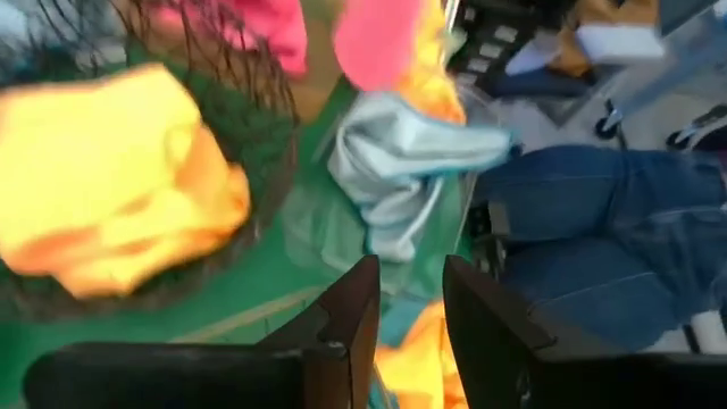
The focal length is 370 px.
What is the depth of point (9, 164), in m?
0.259
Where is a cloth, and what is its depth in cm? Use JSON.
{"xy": [125, 193], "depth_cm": 26.2}
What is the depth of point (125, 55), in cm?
39.0
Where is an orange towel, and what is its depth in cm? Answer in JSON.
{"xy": [417, 367], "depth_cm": 30.5}
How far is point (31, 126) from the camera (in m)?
0.257
